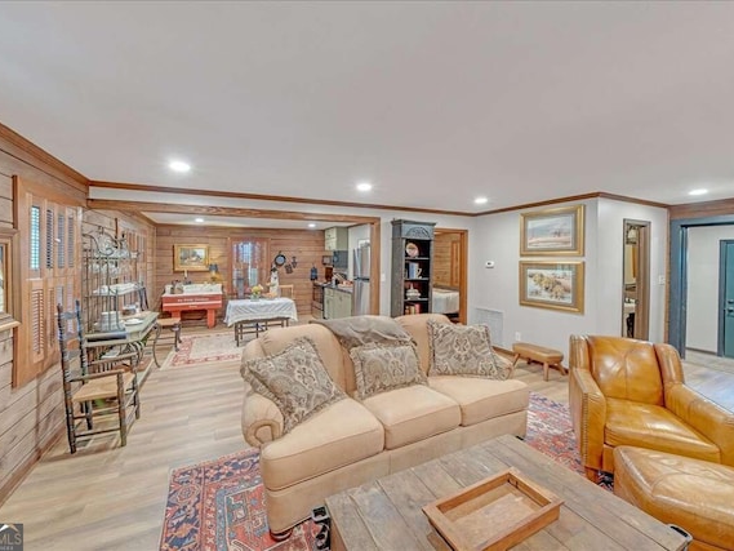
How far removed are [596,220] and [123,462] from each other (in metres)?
5.32

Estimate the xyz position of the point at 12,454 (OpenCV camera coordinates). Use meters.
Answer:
(-2.29, 1.16, 2.03)

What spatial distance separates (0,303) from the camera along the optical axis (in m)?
1.92

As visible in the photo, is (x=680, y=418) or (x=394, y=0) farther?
(x=680, y=418)

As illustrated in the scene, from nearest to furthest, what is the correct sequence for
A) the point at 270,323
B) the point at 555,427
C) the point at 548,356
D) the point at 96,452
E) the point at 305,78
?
1. the point at 305,78
2. the point at 96,452
3. the point at 555,427
4. the point at 548,356
5. the point at 270,323

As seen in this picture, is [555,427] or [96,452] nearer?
[96,452]

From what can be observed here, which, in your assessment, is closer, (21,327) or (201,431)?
(21,327)

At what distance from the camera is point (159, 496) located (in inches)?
79.7

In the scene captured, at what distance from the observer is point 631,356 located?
8.98ft

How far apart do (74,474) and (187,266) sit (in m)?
5.88

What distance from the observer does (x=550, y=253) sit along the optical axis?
4664 millimetres

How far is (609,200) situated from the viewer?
4.25 m

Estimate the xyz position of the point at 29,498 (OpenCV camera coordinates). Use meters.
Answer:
(-2.10, 1.38, 1.96)

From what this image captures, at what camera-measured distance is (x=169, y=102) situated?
1719 millimetres

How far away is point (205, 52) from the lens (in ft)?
4.28

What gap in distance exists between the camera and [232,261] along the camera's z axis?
7835mm

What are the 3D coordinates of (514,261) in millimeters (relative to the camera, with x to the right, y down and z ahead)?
(2255, -221, 5204)

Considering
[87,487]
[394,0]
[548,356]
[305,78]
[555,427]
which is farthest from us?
[548,356]

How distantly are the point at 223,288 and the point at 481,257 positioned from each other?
581 centimetres

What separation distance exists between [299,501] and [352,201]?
12.2 feet

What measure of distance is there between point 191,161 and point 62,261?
139cm

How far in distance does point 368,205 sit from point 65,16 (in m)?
4.03

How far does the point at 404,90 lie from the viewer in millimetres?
1641
